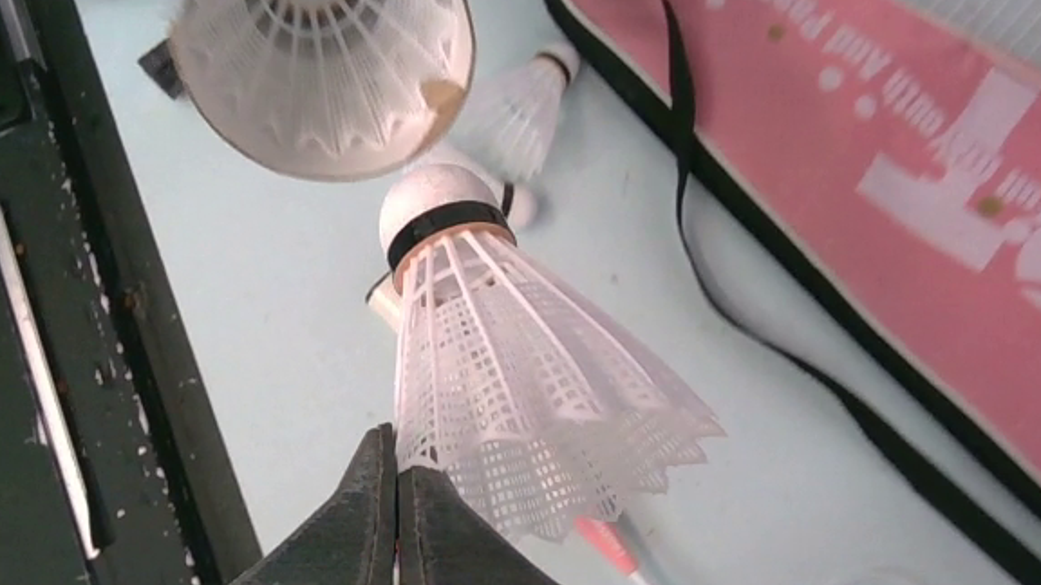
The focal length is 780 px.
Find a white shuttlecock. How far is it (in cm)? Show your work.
Position in the image: (322, 31)
Edge pixels: (170, 51), (474, 51)
Size in the image = 474 - 170 = 304 px
True size ≈ 6.4 cm
Depth = focal length * true size / size in the image = 780 * 6.4 / 304 = 16.4 cm
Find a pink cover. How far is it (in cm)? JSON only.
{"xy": [955, 183], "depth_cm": 41.9}
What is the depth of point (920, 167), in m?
0.421
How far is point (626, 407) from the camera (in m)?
0.148
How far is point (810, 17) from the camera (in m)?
0.424
